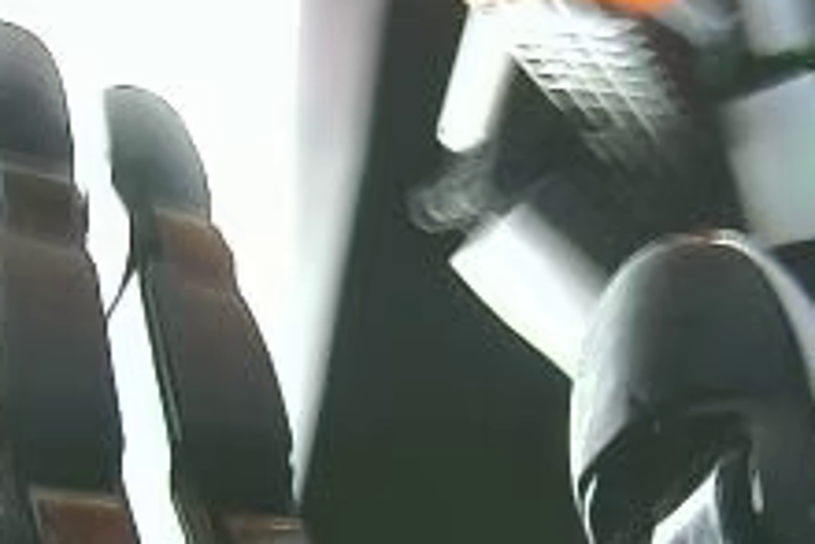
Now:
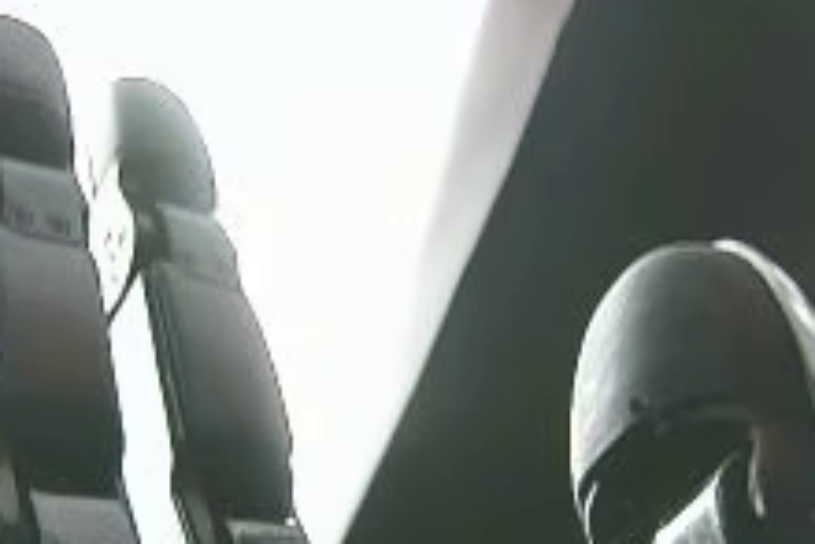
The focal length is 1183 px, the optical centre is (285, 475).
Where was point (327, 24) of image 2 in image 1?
[137, 61]
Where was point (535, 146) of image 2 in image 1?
[379, 135]
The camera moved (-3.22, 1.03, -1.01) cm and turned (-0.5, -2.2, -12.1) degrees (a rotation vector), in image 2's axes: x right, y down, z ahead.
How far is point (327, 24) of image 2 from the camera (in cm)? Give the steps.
In image 1: (137, 61)
Lens distortion: small
With the camera's turn undone = (137, 61) rotated by (0.5, 2.2, 12.1) degrees = (273, 33)
Disparity in x = 273 - 327 = -54 px
Pixels from centre = 273 - 285 = -12 px
Depth = (focal length · move right - pixels from centre · move ahead) / disparity = (1183 · (-3.22) - (-12) · (-1.01)) / (-54) = (-3809.26 - 12.12) / (-54) = -3821.38 / (-54) = 70.8 cm
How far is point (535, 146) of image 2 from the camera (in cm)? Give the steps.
In image 1: (379, 135)
Lens distortion: small
With the camera's turn undone = (379, 135) rotated by (0.5, 2.2, 12.1) degrees = (496, 154)
Disparity in x = 496 - 535 = -39 px
Pixels from centre = 496 - 285 = 211 px
Depth = (focal length · move right - pixels from centre · move ahead) / disparity = (1183 · (-3.22) - 211 · (-1.01)) / (-39) = (-3809.26 - (-213.11)) / (-39) = -3596.15 / (-39) = 92.2 cm
